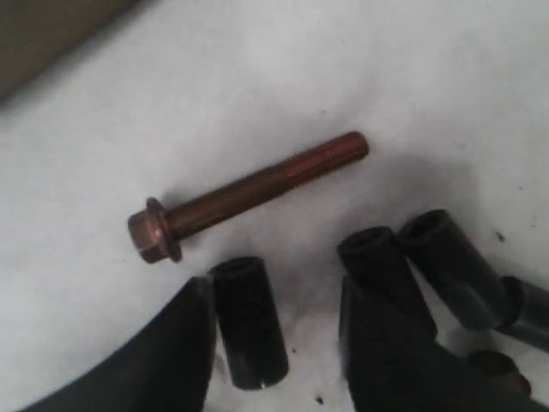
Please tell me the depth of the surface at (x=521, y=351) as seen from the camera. Close to 14.8 cm.
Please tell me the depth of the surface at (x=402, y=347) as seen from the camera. Close to 8.0 cm.
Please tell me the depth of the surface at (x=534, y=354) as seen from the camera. Close to 14.9 cm.
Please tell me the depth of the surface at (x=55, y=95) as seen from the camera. Close to 13.2 cm.
